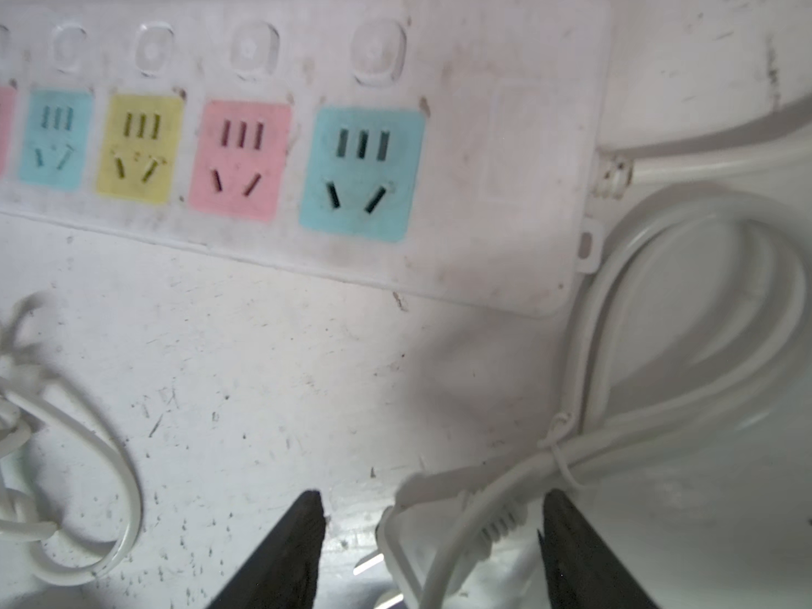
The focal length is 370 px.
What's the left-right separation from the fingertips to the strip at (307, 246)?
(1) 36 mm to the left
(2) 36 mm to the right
1
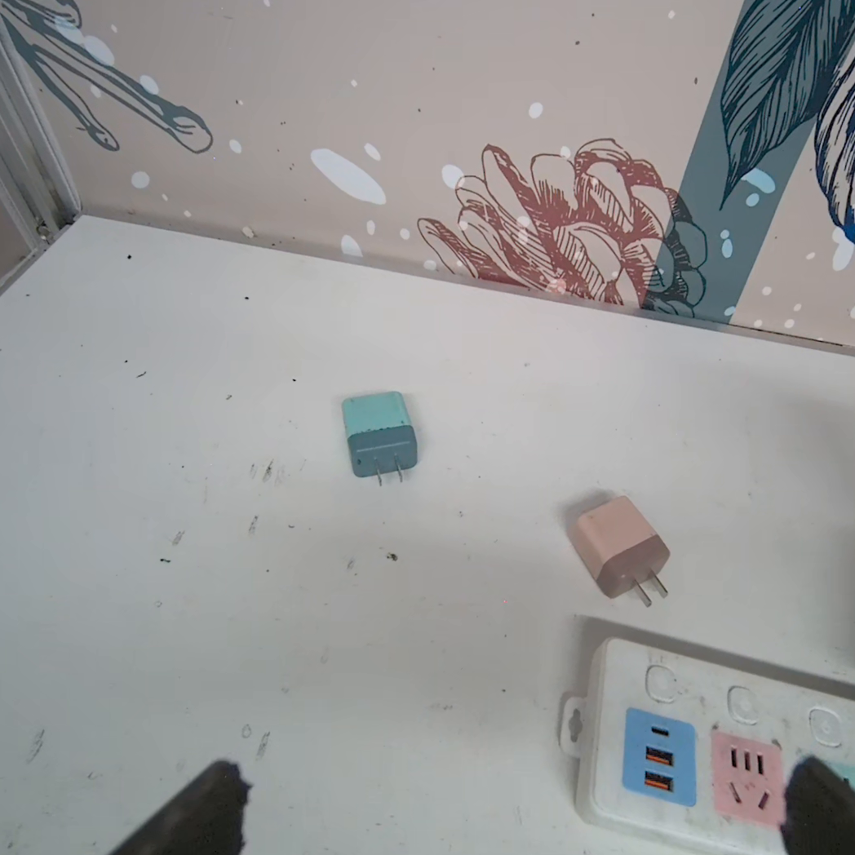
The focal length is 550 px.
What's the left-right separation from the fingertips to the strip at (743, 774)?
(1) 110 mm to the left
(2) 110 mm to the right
2
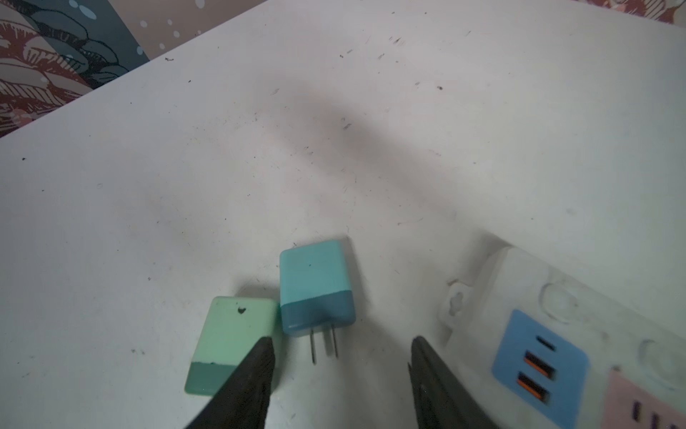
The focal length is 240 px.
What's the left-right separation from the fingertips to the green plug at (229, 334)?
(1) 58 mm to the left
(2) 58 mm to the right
1
